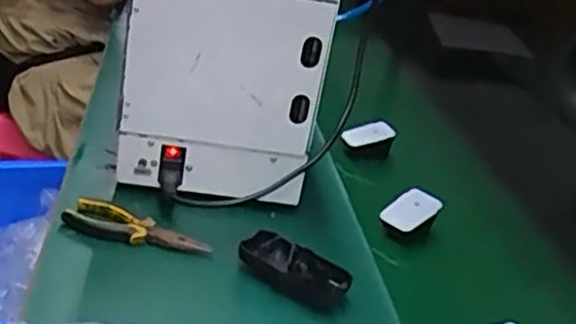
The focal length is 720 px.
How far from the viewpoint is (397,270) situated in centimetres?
93.5

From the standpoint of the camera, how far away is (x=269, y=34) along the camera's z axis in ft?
2.434

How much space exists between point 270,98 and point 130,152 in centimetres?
17.1

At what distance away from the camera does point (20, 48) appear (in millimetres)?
1477

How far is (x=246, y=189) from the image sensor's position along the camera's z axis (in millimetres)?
821

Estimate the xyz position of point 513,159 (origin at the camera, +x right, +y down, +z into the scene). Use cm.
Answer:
(65.6, -0.8, 219.9)

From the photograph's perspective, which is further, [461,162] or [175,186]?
[461,162]

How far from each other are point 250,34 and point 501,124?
1522 millimetres

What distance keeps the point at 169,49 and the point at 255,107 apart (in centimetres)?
11.3

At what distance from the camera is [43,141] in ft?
4.864

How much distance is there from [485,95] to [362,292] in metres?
1.382

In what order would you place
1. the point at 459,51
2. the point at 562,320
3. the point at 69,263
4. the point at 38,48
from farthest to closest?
the point at 459,51 > the point at 38,48 > the point at 562,320 > the point at 69,263

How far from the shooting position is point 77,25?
1.438 metres

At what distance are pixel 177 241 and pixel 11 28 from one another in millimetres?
963

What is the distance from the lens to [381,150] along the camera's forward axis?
1.062 metres

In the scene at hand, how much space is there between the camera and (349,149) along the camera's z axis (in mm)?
1059

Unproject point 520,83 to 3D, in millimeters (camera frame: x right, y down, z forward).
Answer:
(514, -175, 1670)

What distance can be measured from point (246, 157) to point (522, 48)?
3.990ft

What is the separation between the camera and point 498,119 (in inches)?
82.69

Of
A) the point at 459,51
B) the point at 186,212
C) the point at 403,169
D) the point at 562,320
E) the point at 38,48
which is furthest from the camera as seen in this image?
the point at 459,51

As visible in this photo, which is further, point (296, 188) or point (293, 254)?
point (296, 188)

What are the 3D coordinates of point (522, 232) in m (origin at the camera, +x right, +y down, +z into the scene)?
(0.300, 0.091, 0.970)

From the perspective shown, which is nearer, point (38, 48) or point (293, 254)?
point (293, 254)
